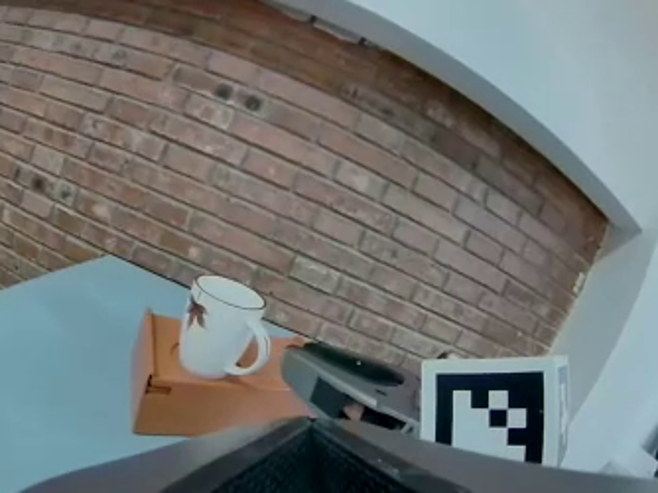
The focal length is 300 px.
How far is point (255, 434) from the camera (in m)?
0.093
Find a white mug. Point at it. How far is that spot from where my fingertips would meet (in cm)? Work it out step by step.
Where the fingertips would meet: pixel (318, 415), depth ≈ 11.0 cm
White mug: pixel (225, 312), depth ≈ 26.0 cm
Ahead = object depth − fingertip depth = 26.0 − 11.0 = 15.0 cm
Right of the fingertips ≈ -7.3 cm
Down from the fingertips ≈ -2.3 cm
Straight-line distance = √(ahead² + right² + down²) = √(15.0² + (-7.3)² + (-2.3)²) = 16.8 cm
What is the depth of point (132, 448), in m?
0.236
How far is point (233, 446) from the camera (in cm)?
8.5
